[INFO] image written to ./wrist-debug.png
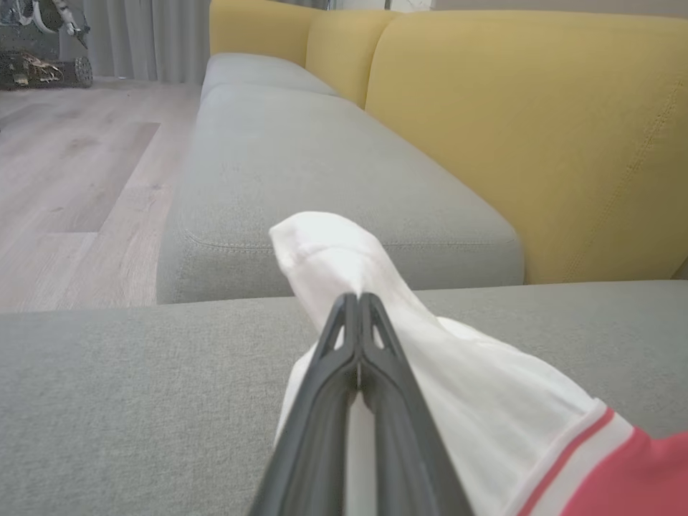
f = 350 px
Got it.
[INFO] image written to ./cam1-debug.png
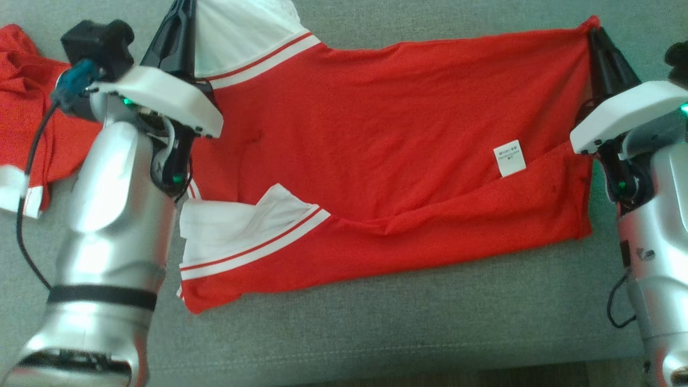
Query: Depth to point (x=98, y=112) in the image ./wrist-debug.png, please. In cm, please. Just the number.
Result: 199.7
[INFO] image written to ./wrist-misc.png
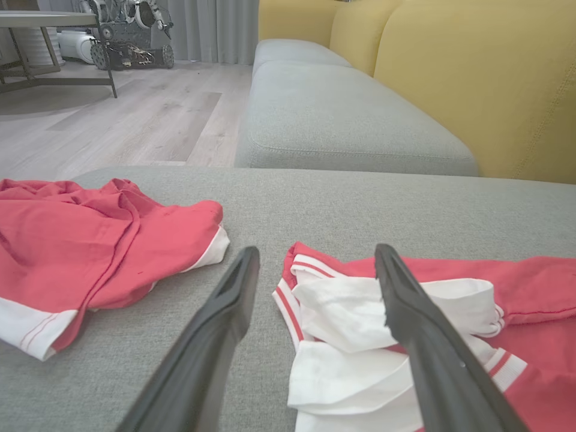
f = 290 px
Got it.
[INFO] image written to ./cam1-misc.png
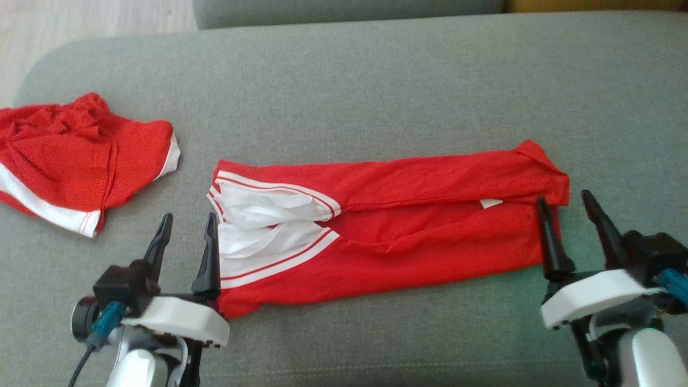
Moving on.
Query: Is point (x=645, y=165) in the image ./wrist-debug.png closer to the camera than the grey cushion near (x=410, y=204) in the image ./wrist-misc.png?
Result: nope
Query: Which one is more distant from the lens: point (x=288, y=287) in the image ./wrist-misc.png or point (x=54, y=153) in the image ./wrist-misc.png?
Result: point (x=54, y=153) in the image ./wrist-misc.png
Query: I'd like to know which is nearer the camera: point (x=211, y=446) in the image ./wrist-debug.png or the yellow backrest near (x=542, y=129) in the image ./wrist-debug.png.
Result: point (x=211, y=446) in the image ./wrist-debug.png
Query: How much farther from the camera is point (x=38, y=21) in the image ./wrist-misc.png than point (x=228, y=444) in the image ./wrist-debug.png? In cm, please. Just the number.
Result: 138.4
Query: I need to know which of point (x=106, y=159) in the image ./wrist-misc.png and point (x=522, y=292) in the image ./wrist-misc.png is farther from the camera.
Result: point (x=106, y=159) in the image ./wrist-misc.png
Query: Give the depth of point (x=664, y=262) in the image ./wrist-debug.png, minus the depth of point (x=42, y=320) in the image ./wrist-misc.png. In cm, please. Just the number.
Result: 40.0
